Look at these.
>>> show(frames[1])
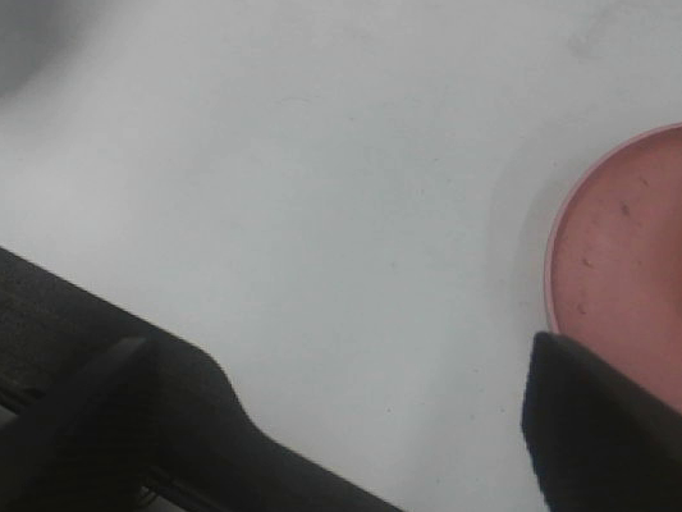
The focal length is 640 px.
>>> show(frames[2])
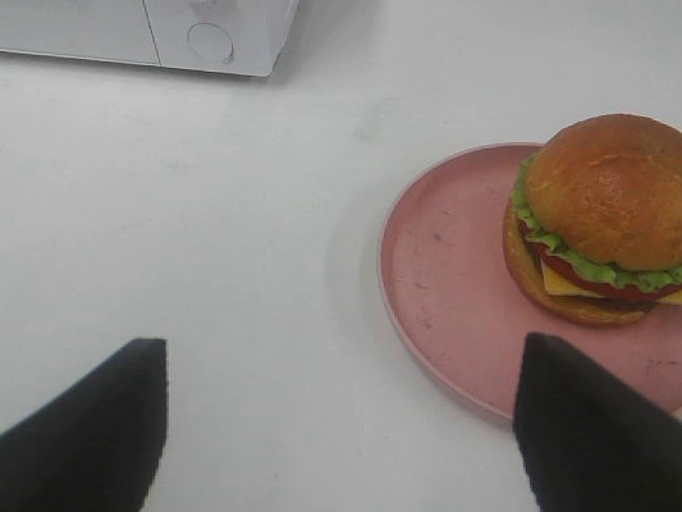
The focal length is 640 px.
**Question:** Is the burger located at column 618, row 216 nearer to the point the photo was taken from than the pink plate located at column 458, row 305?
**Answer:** Yes.

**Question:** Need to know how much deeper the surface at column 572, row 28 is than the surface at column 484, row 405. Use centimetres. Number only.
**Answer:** 22.2

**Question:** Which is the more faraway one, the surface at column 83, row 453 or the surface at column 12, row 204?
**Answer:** surface at column 12, row 204

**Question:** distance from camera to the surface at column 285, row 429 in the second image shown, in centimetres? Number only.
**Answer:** 36.5

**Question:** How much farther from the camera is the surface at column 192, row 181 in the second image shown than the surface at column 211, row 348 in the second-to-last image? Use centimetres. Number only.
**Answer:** 9.8

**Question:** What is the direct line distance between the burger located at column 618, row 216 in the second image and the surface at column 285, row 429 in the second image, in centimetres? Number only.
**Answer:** 21.4

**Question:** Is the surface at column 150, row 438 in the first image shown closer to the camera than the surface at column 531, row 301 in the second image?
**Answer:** Yes.

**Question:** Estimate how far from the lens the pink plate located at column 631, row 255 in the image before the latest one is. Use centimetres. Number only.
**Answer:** 37.0

